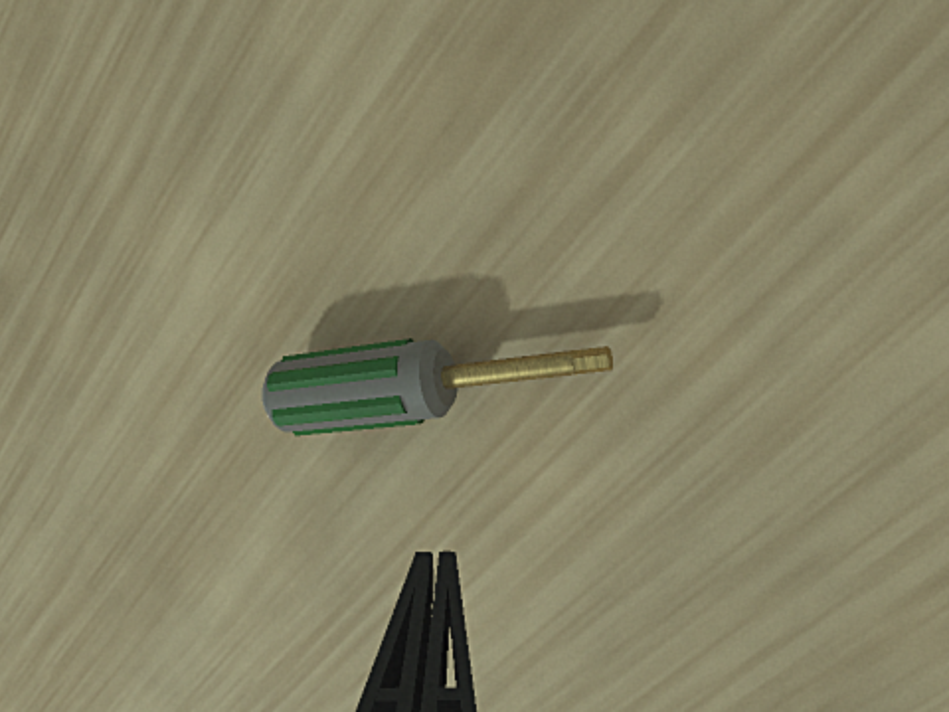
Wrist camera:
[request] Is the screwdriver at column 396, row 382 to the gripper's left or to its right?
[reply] left
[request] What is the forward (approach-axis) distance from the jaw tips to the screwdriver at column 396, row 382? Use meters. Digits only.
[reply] 0.090
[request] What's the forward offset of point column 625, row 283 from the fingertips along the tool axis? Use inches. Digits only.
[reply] 3.9
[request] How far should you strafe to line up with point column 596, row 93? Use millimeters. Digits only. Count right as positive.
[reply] 37
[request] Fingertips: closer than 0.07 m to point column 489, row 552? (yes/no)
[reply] No.
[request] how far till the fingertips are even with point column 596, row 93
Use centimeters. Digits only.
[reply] 11.5
